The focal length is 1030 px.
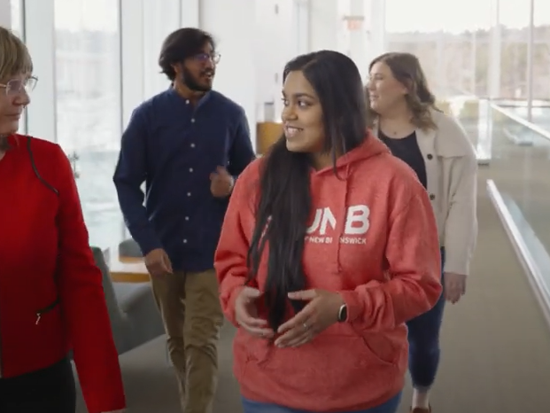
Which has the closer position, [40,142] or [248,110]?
[40,142]

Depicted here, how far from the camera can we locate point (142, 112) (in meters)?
4.22

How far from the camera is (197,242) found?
4199 millimetres

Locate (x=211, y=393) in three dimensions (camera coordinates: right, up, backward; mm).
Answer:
(-263, -771, -4236)

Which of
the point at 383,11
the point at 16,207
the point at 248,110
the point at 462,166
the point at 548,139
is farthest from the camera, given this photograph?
the point at 383,11

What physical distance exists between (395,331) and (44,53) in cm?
448

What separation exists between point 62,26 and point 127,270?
181cm

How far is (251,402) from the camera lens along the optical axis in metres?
2.49

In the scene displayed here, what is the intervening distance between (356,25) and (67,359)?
22.7m

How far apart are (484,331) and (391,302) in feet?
15.8

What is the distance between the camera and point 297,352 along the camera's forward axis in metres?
2.40

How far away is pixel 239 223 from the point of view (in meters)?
2.52

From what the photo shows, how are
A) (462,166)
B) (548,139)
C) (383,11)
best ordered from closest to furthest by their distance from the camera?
(462,166) < (548,139) < (383,11)

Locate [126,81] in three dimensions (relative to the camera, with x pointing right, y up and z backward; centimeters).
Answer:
(-130, 108, -895)

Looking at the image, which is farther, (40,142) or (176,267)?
(176,267)

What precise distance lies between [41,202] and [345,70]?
79 centimetres

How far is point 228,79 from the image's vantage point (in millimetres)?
11255

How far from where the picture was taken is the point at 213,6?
1077cm

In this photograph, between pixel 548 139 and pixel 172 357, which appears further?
pixel 548 139

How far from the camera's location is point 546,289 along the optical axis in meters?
7.70

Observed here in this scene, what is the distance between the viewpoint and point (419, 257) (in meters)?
2.38

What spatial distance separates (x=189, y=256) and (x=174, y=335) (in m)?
0.39

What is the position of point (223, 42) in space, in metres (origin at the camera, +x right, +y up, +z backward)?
(-0.55, 1.75, -11.00)
